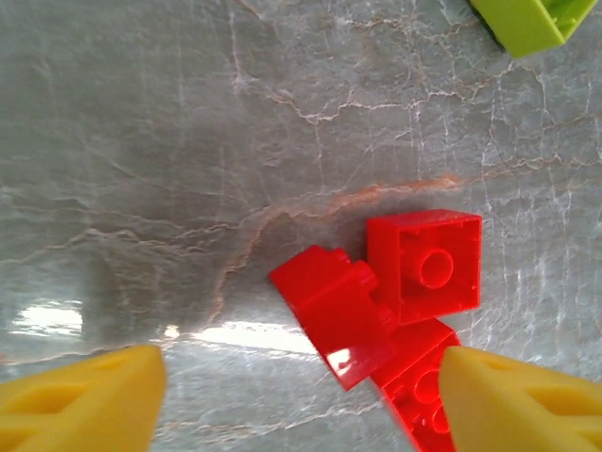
Question: How far does the camera sit from the surface at 342,433?
Answer: approximately 14.5cm

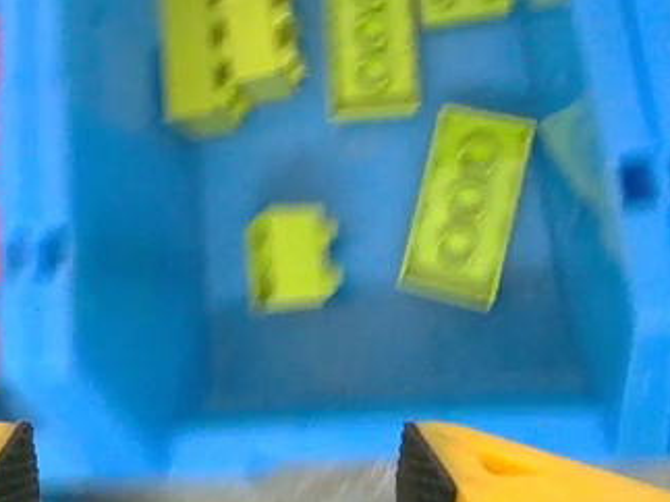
Question: How far does the camera sit from the surface at 266,198?
Answer: approximately 31.1cm

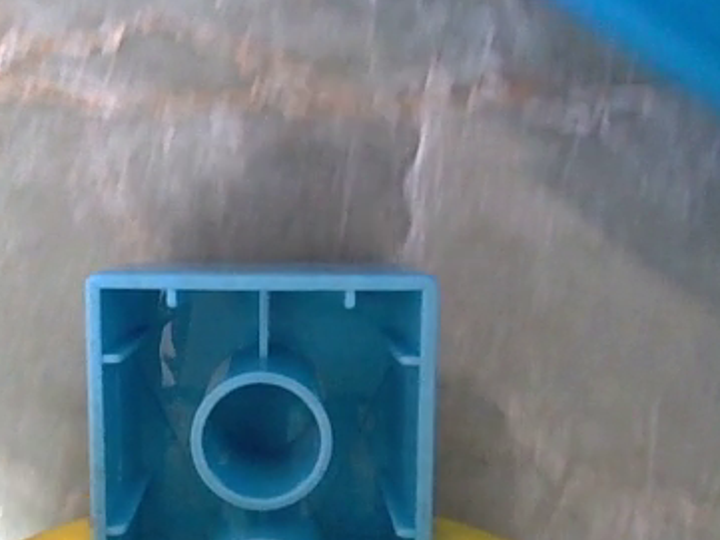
Question: How far does the camera sit from the surface at 469,16?
Answer: approximately 9.4cm

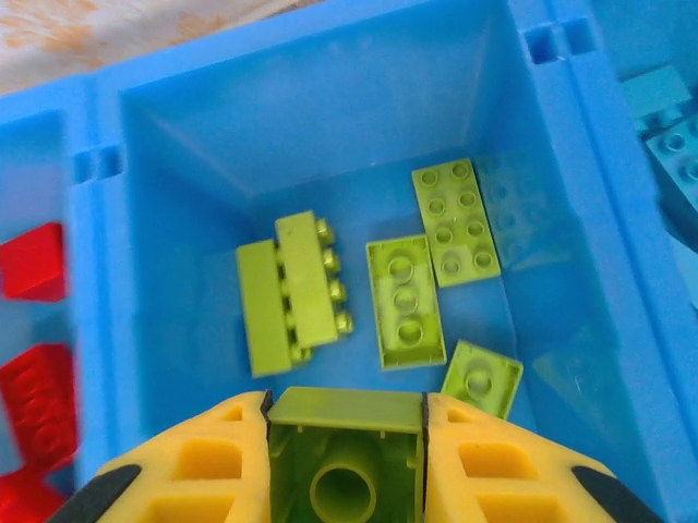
Question: How far does the camera sit from the surface at 483,283?
Answer: approximately 22.0cm

